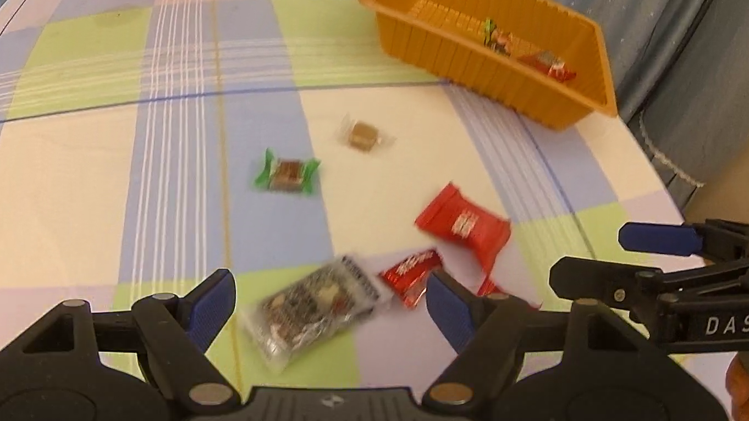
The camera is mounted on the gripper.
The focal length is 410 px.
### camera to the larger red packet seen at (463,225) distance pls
27.6 centimeters.

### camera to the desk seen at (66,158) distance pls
29.4 centimeters.

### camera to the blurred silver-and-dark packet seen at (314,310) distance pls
22.8 centimeters.

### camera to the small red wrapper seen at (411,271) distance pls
26.0 centimeters.

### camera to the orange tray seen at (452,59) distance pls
37.7 centimeters.

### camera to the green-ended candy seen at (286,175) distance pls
29.6 centimeters.

